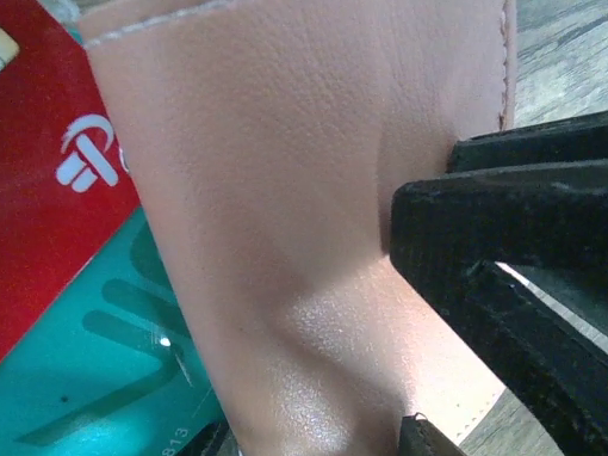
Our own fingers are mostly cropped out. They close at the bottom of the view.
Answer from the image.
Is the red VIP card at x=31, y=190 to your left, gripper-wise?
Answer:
yep
